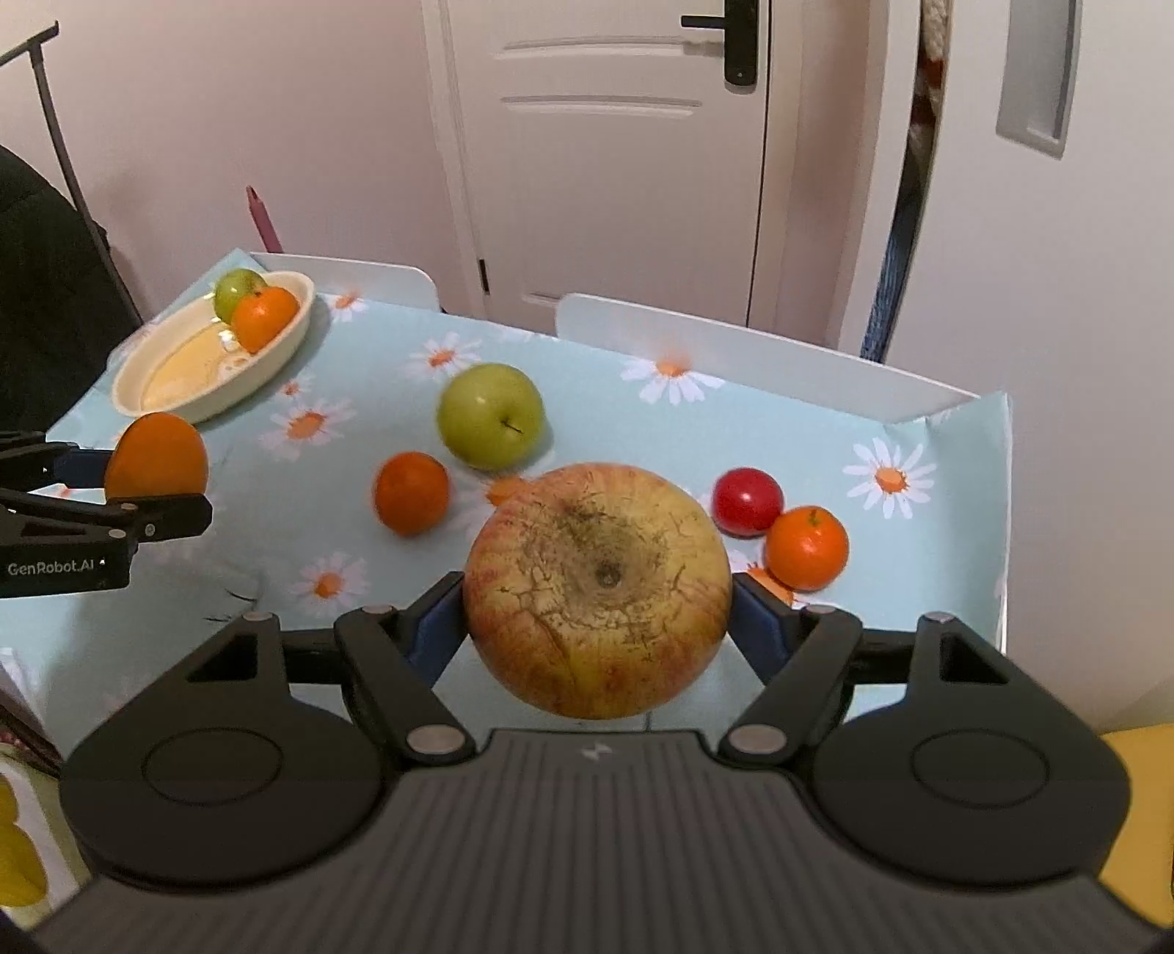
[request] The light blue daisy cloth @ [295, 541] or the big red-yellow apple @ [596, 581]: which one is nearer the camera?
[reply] Should be the big red-yellow apple.
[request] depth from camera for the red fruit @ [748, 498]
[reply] The depth is 23.4cm.
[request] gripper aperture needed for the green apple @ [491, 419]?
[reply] Something like 5.3cm.
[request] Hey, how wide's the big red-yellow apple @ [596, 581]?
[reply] 6.0cm
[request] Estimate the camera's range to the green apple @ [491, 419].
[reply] 25.5cm, roughly.
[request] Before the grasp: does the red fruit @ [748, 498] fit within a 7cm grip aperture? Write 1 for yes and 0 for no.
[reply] 1
